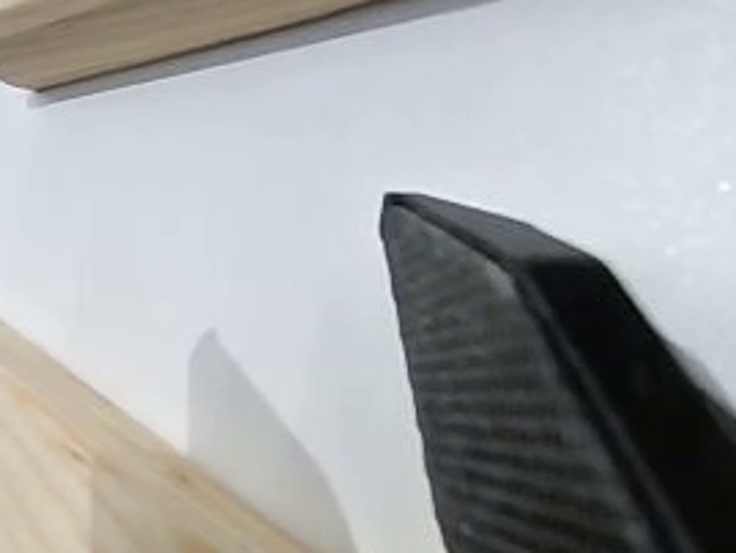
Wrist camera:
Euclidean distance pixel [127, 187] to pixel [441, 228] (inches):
3.0
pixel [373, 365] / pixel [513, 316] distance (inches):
1.5
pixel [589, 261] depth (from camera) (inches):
3.0
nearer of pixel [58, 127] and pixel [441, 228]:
pixel [441, 228]
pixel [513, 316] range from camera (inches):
2.8
